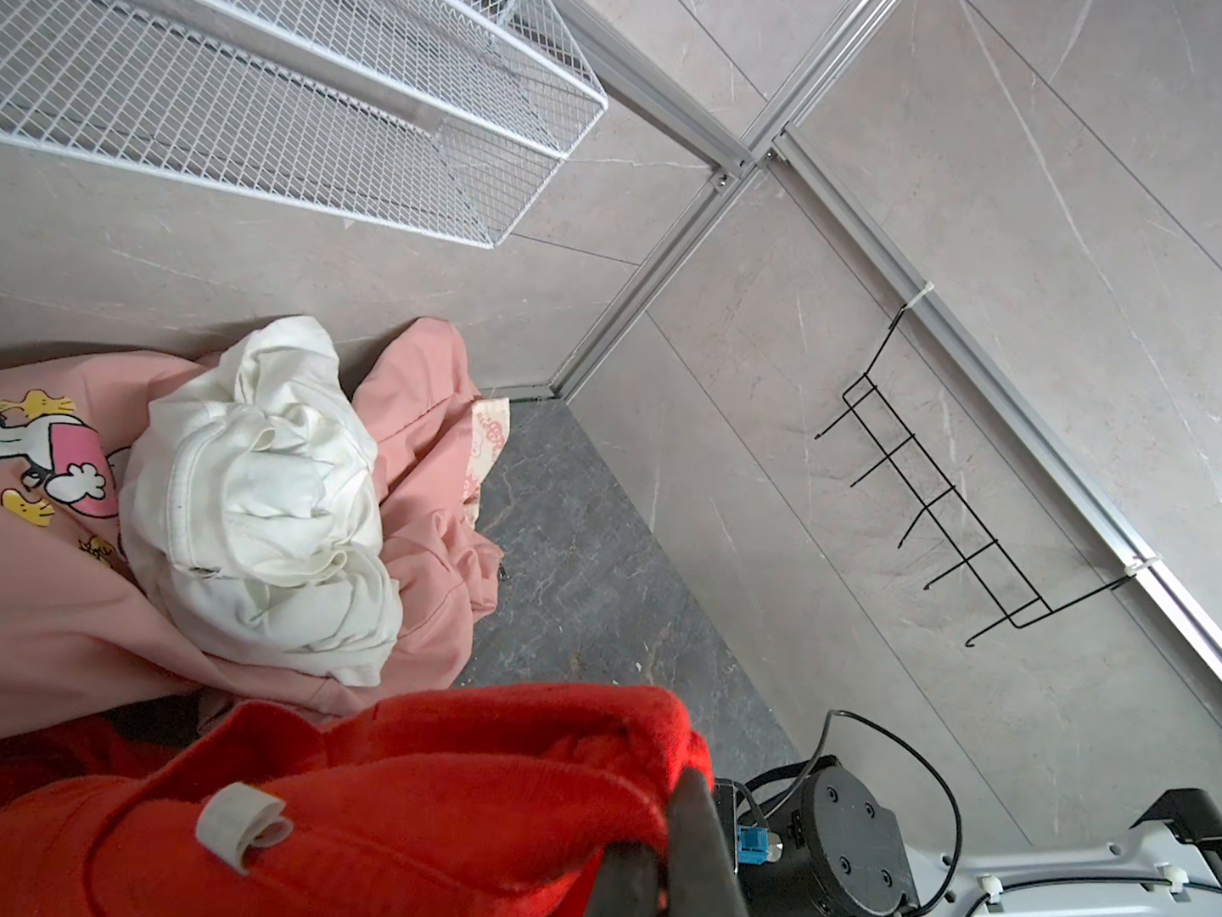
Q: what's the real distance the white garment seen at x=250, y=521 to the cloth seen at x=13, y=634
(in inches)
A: approximately 4.2in
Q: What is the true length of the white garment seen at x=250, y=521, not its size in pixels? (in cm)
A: approximately 22.0cm
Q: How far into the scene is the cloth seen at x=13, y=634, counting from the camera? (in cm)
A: approximately 27.4cm
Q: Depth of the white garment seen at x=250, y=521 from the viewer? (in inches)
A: approximately 13.7in
